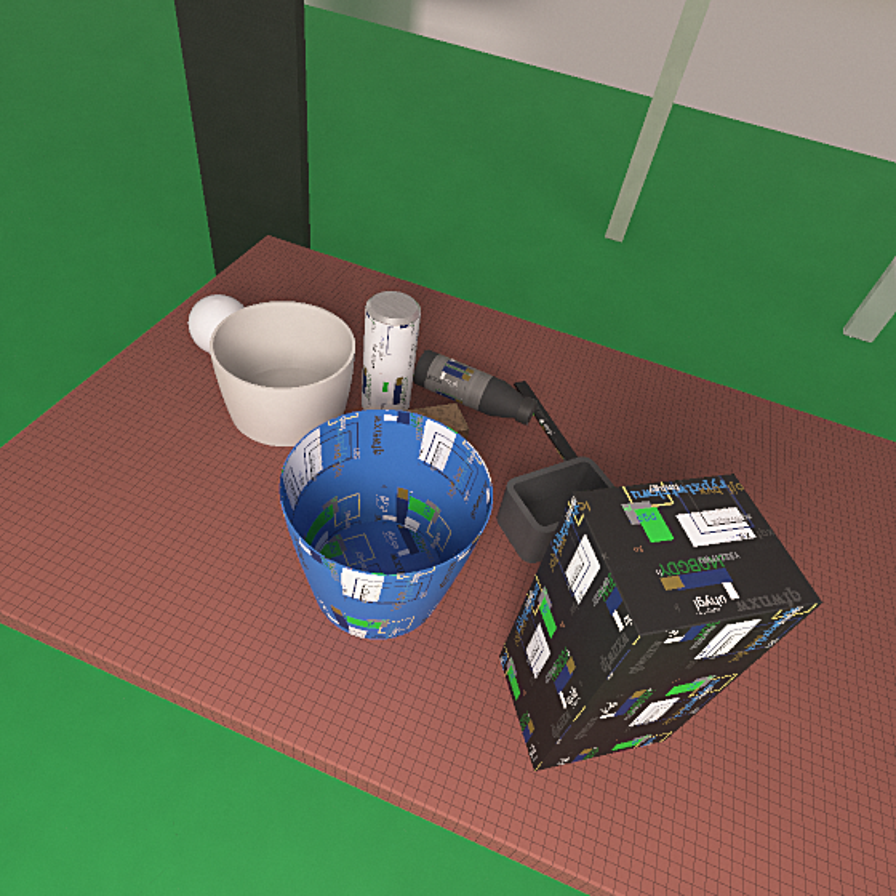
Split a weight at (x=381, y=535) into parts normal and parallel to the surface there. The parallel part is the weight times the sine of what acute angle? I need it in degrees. 0
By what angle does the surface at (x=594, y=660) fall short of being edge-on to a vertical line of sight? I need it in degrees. 0
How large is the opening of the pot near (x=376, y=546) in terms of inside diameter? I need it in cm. 15.1
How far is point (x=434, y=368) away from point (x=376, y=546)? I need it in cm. 22.4
